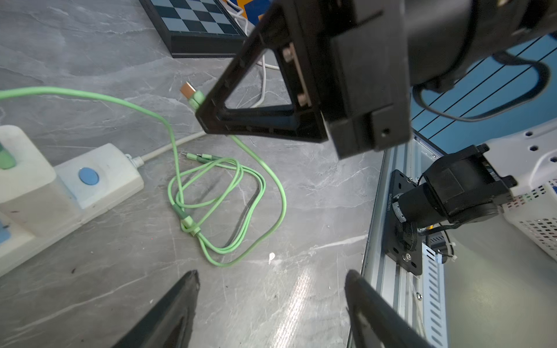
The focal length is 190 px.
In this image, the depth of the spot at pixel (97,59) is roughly 29.3 centimetres.
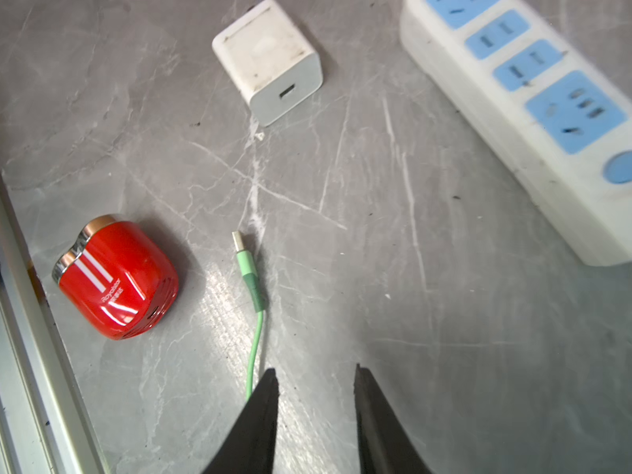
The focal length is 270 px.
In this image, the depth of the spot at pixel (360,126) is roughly 18.2 centimetres.
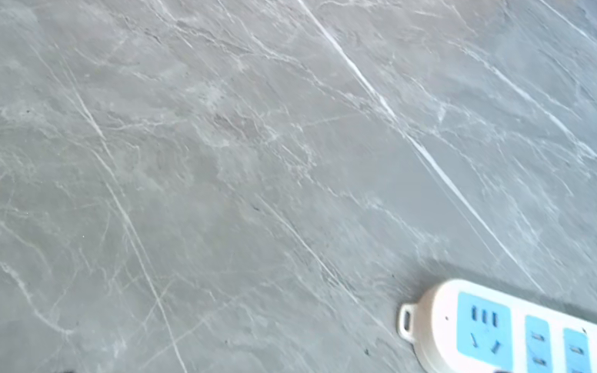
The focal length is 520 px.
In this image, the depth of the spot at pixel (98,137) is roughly 33.4 centimetres.
